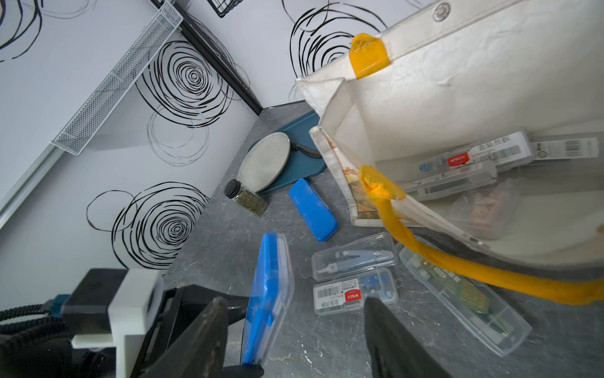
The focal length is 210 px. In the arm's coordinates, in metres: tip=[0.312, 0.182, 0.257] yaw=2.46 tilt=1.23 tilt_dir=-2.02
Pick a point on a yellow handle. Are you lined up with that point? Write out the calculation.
Yellow handle: at (378, 181)
Going straight down, the gripper lands at: (408, 353)
Error right in the image: about 0.044 m, ignoring height (the point only appears left of the landing spot because of the viewpoint)
Error up in the image: about 0.084 m
Image right, in the arm's axes = (cos(yaw), sin(yaw)) = (cos(2.46), sin(2.46)) = (-0.777, 0.630)
Image up, in the arm's axes = (-sin(yaw), cos(yaw)) = (-0.630, -0.777)
Move = error right * image right + error up * image up = 0.044 * (-0.777, 0.630) + 0.084 * (-0.630, -0.777) = (-0.087, -0.038) m
Goal = tip + move = (0.312, 0.182) + (-0.087, -0.038) = (0.225, 0.144) m
Distance to move = sqrt((-0.087)^2 + (-0.038)^2) = 0.095 m
Lined up (within 0.02 m)? 0.095 >= 0.02, so no
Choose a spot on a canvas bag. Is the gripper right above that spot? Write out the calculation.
Canvas bag: at (491, 71)
Going straight down, the gripper lands at: (408, 353)
Error right in the image: about 0.165 m
Error up in the image: about 0.187 m
Image right, in the arm's axes = (cos(yaw), sin(yaw)) = (cos(2.46), sin(2.46)) = (-0.777, 0.630)
Image up, in the arm's axes = (-sin(yaw), cos(yaw)) = (-0.630, -0.777)
Move = error right * image right + error up * image up = 0.165 * (-0.777, 0.630) + 0.187 * (-0.630, -0.777) = (-0.246, -0.041) m
Goal = tip + move = (0.312, 0.182) + (-0.246, -0.041) = (0.066, 0.141) m
Distance to move = sqrt((-0.246)^2 + (-0.041)^2) = 0.249 m
Lined up (within 0.02 m)? 0.249 >= 0.02, so no
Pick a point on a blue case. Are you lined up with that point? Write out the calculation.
Blue case: at (317, 215)
Going straight down, the gripper lands at: (408, 353)
Error right in the image: about -0.100 m
Error up in the image: about 0.206 m
Image right, in the arm's axes = (cos(yaw), sin(yaw)) = (cos(2.46), sin(2.46)) = (-0.777, 0.630)
Image up, in the arm's axes = (-sin(yaw), cos(yaw)) = (-0.630, -0.777)
Move = error right * image right + error up * image up = -0.100 * (-0.777, 0.630) + 0.206 * (-0.630, -0.777) = (-0.052, -0.223) m
Goal = tip + move = (0.312, 0.182) + (-0.052, -0.223) = (0.260, -0.041) m
Distance to move = sqrt((-0.052)^2 + (-0.223)^2) = 0.229 m
Lined up (within 0.02 m)? 0.229 >= 0.02, so no
